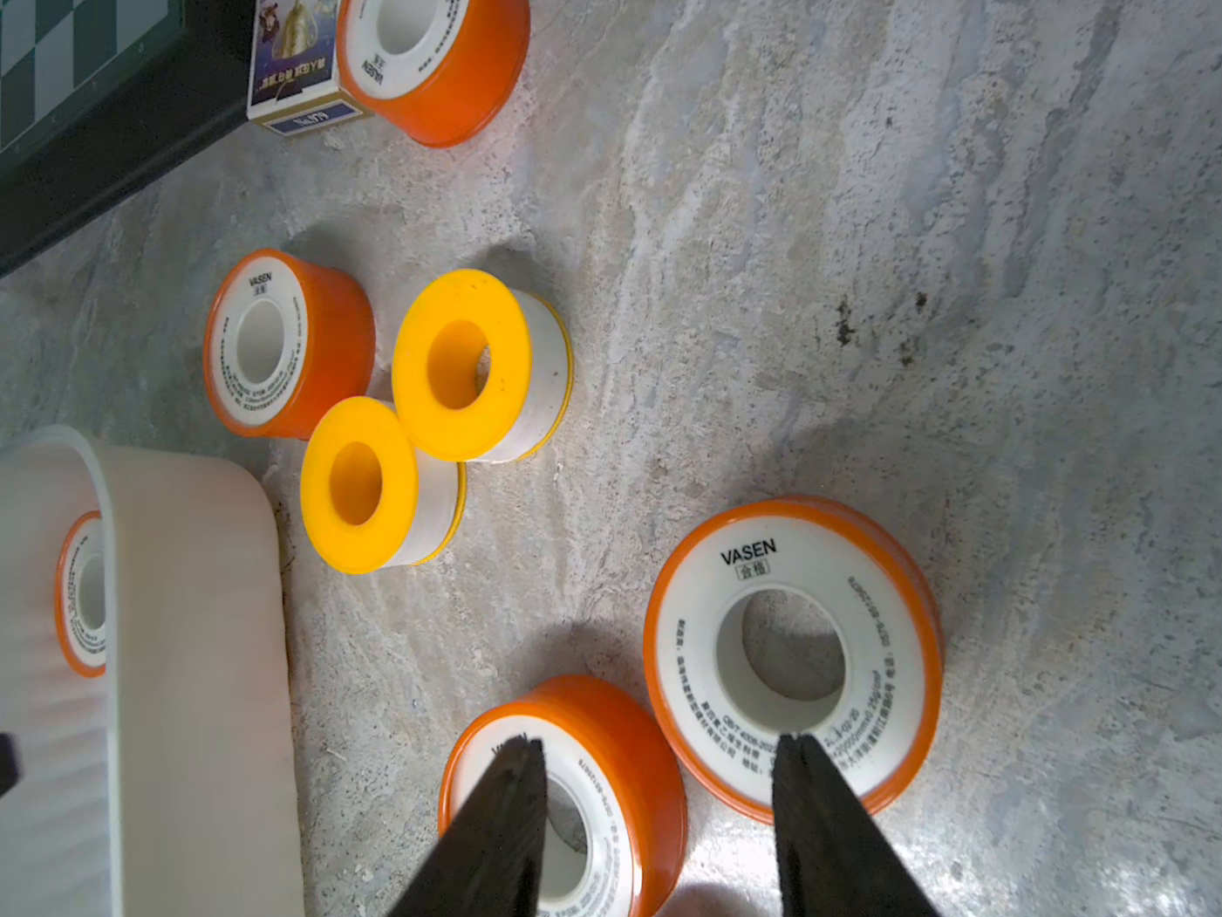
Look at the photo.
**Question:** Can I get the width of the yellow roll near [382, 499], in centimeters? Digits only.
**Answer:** 5.9

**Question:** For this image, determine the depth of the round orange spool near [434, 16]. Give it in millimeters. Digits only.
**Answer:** 197

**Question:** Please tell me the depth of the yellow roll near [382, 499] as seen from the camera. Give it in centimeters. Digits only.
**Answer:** 19.4

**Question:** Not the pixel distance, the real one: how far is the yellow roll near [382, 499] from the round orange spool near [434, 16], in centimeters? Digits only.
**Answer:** 15.1

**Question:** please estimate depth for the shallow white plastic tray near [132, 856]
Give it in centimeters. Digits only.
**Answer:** 18.7

